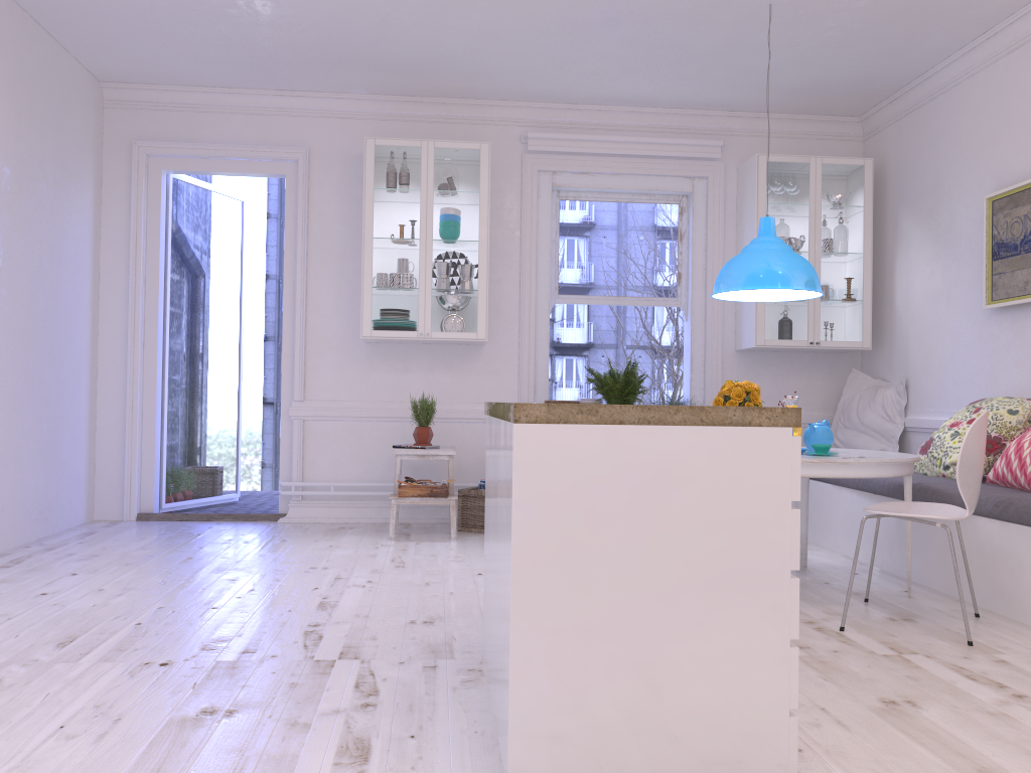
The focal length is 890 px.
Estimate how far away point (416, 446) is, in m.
5.73
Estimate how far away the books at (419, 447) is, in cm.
573.2
